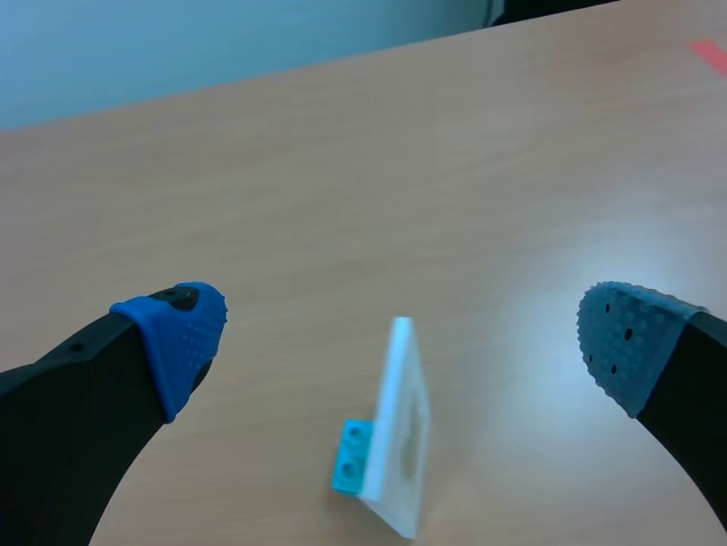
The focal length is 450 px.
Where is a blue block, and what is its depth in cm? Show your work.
Pixel: (353, 456)
Opposite edges: (345, 493), (359, 420)
Size in pixels = √((359 − 345)² + (493 − 420)²) = 74 px
Physical size ≈ 3.1 cm
Distance from the camera = focal length × physical size ÷ size in pixels = 450 × 3.1 ÷ 74 = 18.9 cm
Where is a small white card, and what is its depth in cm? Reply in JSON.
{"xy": [400, 445], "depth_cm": 14.8}
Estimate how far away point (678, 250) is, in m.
0.25
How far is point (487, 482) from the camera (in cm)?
20.2
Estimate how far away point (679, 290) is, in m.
0.24
